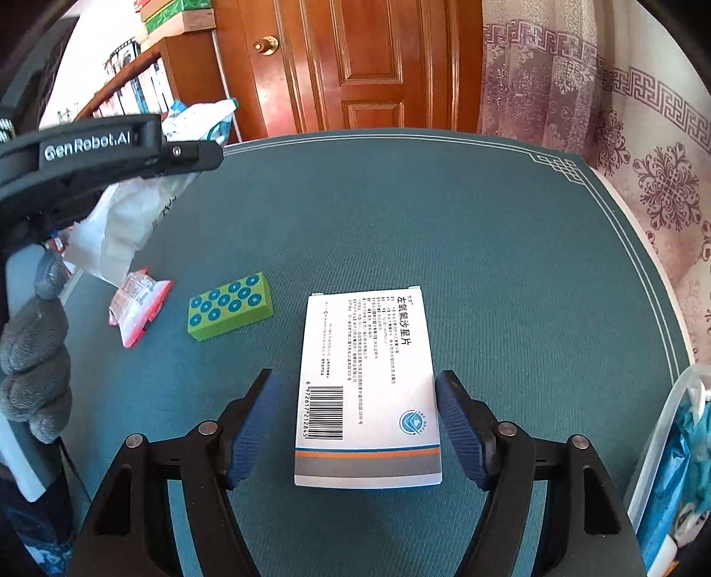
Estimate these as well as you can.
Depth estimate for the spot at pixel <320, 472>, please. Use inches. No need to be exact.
4 inches.
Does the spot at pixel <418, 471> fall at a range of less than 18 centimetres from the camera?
Yes.
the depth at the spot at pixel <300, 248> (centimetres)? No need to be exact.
21 centimetres.
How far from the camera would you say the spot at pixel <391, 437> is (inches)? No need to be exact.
4 inches.
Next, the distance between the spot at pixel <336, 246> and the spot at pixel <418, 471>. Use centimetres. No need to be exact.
16 centimetres.
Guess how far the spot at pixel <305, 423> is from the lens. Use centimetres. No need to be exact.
12 centimetres.
